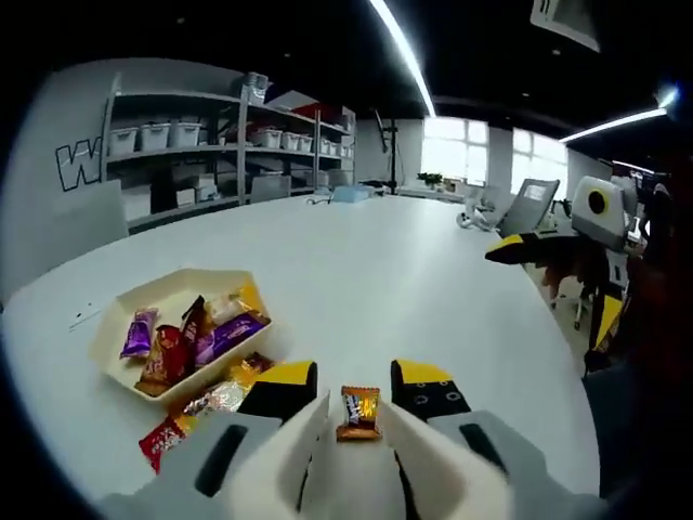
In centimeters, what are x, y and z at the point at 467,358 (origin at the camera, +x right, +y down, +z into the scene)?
(10.4, 8.7, 17.4)

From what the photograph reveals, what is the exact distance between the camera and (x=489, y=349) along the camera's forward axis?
18.1 cm

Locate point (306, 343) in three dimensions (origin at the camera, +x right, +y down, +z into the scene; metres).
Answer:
(-0.040, 0.074, 0.195)

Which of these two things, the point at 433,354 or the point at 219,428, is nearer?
the point at 219,428

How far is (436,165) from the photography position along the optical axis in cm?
491.9

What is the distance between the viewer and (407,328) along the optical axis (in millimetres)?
220

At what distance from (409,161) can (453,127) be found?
146.3cm

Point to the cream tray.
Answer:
(114, 325)

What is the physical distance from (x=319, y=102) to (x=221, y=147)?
9.226 feet

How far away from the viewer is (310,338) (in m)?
0.20

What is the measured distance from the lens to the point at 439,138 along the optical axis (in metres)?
4.68

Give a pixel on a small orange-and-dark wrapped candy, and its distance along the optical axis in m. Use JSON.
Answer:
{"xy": [358, 412], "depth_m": 0.118}

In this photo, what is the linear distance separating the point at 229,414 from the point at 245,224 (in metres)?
0.69

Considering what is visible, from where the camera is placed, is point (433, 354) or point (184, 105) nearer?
point (433, 354)

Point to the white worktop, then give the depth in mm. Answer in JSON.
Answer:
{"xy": [379, 282], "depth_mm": 318}

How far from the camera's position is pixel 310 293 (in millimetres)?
282

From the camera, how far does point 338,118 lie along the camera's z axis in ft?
12.97

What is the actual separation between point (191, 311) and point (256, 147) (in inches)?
98.16

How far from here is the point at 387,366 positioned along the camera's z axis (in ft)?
0.56

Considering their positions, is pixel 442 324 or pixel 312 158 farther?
pixel 312 158
